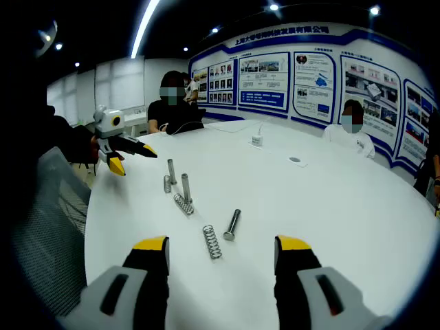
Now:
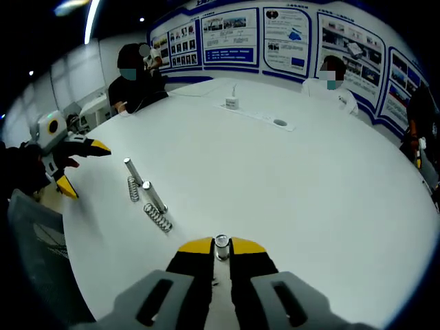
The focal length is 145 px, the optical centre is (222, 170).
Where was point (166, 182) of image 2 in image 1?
[195, 185]
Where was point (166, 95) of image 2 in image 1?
[201, 126]
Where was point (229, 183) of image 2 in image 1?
[244, 193]
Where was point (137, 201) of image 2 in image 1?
[169, 192]
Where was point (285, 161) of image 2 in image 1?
[292, 186]
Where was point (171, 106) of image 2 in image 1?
[205, 136]
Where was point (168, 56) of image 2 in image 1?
[206, 91]
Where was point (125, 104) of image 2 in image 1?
[166, 125]
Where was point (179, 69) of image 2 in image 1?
[215, 106]
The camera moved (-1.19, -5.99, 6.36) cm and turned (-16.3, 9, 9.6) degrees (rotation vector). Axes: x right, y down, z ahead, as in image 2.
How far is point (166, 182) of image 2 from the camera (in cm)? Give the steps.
Same point in image 1: (195, 185)
Lens distortion: small
Corrected for the turn = (195, 185) rotated by (16.3, -9, -9.6) degrees = (170, 150)
Disparity in y = 150 - 182 = -32 px
Pixels from centre = 150 - 170 = -20 px
Depth = (focal length * move down - pixels from centre * move ahead) / disparity = (145 * (-5.99) - (-20) * 6.36) / (-32) = (-868.55 - (-127.2)) / (-32) = -741.35 / (-32) = 23.2 cm
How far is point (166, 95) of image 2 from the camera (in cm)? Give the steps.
Same point in image 1: (201, 126)
Lens distortion: too large to triangulate
Estimated depth: about 63.9 cm
